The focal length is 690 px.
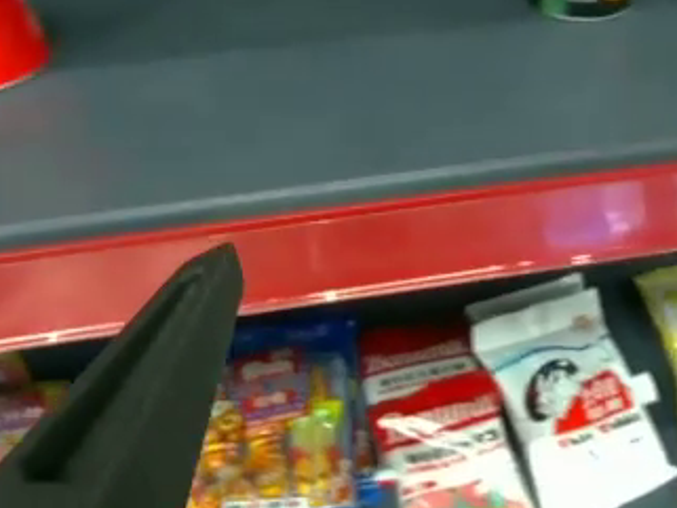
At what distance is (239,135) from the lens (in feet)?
1.120

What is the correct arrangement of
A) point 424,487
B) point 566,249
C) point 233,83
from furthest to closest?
point 424,487
point 233,83
point 566,249

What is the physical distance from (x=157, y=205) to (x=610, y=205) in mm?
192

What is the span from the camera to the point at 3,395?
766 millimetres

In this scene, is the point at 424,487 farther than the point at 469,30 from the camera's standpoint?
Yes

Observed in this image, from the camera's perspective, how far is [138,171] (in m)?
0.327

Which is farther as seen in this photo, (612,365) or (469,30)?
(612,365)

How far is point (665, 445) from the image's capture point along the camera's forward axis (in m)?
0.606

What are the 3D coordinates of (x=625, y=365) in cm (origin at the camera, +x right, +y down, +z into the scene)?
(27.6, 10.7, 62.9)

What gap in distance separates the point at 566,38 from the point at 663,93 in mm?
75

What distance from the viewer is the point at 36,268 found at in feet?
0.992

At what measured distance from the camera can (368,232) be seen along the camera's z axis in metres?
0.297

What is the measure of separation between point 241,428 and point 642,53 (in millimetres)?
479

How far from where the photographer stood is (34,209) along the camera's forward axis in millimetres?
315

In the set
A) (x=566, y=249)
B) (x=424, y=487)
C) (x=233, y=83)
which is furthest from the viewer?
(x=424, y=487)

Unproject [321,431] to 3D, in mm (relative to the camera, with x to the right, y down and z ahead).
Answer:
(-14, 167, 654)

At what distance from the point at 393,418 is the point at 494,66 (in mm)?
374

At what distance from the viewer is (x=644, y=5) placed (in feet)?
1.308

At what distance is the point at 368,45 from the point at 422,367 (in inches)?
15.28

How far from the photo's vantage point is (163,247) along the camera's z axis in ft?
0.983

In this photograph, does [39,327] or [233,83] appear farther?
[233,83]

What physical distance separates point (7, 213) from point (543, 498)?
474 millimetres

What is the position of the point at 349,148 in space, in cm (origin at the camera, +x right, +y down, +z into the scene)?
(0.6, -4.7, 32.1)
